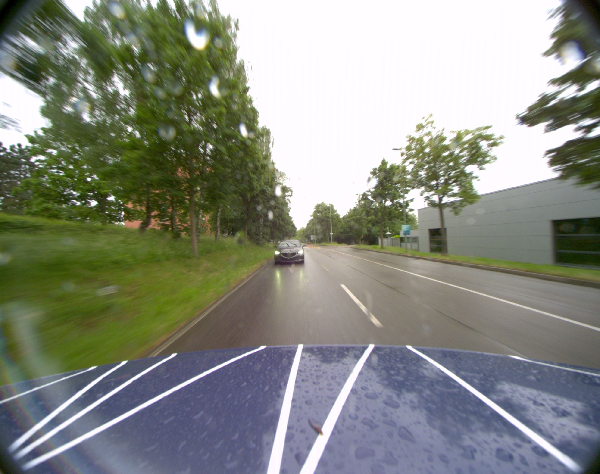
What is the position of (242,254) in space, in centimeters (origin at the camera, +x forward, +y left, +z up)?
(1898, 527, -131)

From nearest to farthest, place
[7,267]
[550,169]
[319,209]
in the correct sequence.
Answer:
[7,267]
[550,169]
[319,209]

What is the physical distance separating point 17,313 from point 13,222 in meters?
13.9

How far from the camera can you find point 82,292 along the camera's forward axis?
5.24 metres

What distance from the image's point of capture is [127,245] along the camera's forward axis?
882 cm

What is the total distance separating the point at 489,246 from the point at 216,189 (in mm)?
22278

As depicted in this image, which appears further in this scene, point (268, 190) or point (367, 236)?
point (367, 236)

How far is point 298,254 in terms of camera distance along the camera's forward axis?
12.7 m

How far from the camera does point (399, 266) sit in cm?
1148

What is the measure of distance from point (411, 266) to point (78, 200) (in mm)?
34275

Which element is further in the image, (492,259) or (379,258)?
(492,259)

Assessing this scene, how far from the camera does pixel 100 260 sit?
6276mm

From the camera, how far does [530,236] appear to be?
15029 mm

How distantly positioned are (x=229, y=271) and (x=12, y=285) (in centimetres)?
671

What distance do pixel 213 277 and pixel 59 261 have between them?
4.96 metres

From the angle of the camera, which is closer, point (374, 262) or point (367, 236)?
point (374, 262)

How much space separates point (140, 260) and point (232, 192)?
559 centimetres

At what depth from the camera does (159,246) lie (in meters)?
9.20

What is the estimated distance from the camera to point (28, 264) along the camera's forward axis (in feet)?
16.0

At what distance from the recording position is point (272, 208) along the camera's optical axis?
78.9 ft

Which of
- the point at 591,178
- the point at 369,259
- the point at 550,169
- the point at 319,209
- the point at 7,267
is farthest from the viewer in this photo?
the point at 319,209

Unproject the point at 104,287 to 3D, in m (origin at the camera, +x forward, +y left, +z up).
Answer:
(5.66, 5.29, -1.30)

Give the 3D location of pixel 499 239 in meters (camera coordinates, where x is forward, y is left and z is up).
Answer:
(17.23, -16.19, 0.02)
